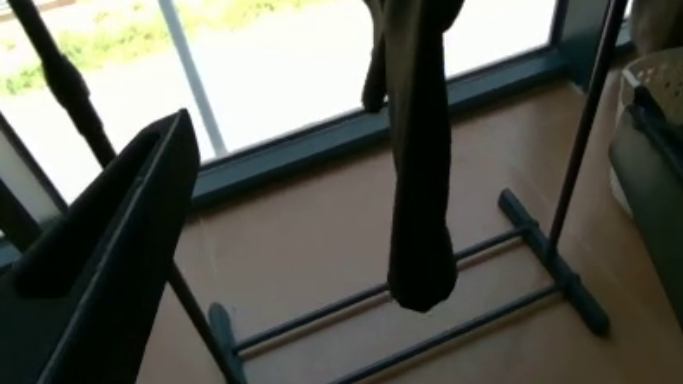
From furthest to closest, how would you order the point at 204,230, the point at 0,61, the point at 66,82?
the point at 204,230
the point at 0,61
the point at 66,82

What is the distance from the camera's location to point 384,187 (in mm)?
1507

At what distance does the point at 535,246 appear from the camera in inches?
52.63

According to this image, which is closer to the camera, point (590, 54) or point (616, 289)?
point (616, 289)

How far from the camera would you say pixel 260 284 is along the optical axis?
1368 millimetres

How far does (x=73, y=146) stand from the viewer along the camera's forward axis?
4.607ft

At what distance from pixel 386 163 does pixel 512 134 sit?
0.377 m

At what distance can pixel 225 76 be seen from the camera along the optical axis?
1.433 metres

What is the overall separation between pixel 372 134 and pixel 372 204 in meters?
0.226

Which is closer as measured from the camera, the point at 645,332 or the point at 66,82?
the point at 66,82

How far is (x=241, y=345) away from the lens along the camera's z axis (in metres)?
1.253

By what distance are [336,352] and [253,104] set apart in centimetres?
69.0

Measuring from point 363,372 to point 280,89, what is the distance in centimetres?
76.5

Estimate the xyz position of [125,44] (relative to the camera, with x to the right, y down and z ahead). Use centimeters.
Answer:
(-48.6, -33.5, 126.1)

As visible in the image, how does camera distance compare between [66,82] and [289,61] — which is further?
[289,61]

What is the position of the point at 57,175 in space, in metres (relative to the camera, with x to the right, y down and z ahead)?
(-0.719, -0.044, 1.451)

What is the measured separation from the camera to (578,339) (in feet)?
3.920

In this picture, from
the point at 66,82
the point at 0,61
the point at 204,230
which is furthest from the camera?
the point at 204,230

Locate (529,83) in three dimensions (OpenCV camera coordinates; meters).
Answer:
(0.584, -0.335, 1.689)

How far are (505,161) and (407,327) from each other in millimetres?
557

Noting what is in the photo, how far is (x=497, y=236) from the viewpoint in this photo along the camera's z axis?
136.8 cm

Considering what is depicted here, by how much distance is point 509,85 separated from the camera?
1.666m

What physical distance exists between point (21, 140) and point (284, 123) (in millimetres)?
651
